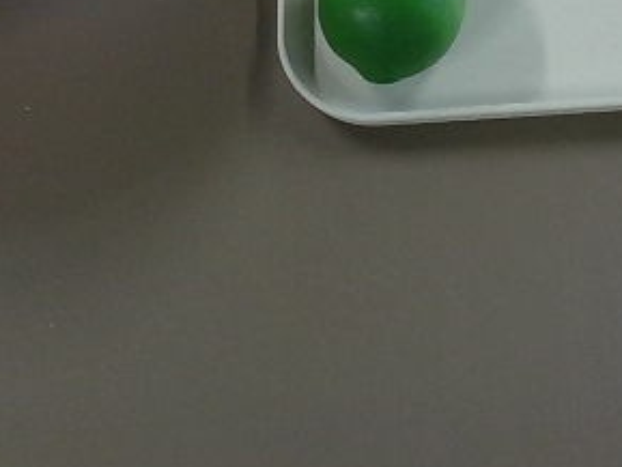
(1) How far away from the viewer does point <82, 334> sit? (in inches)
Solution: 13.7 in
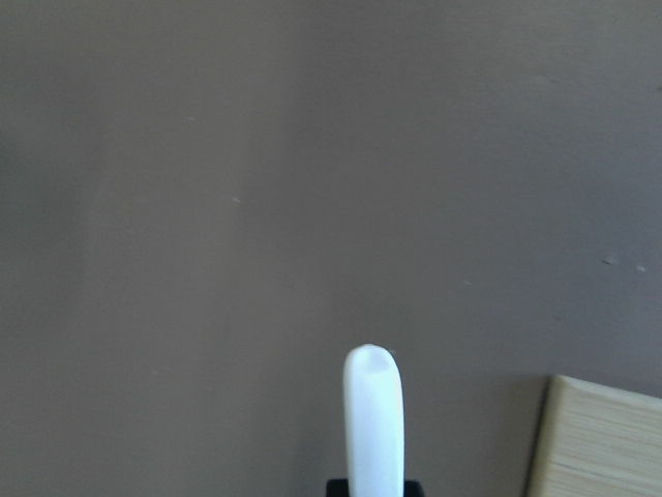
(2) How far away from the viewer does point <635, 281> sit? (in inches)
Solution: 9.8 in
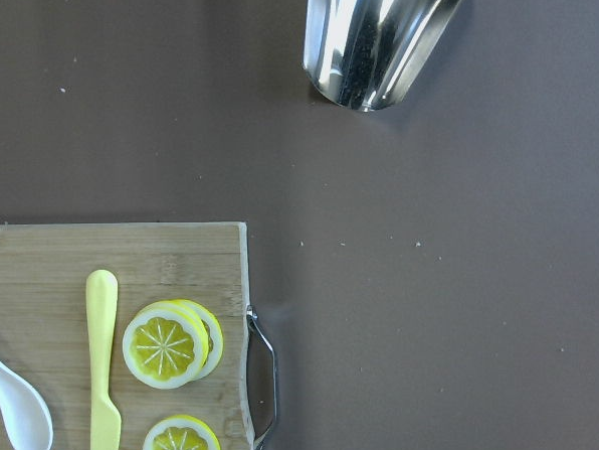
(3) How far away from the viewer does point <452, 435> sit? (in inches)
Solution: 13.1 in
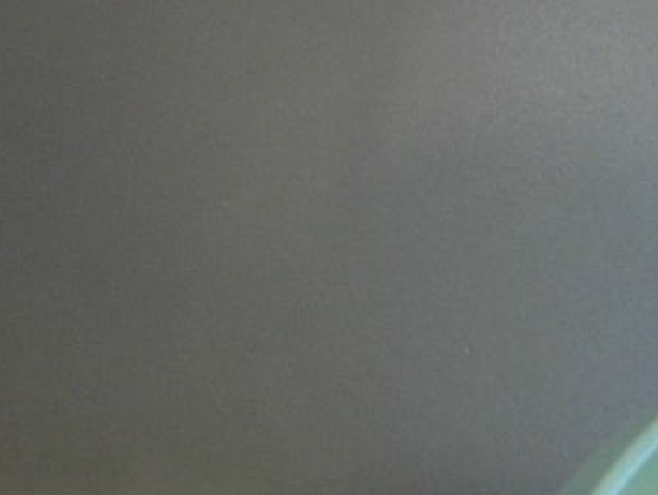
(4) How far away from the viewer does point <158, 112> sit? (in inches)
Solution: 8.0 in
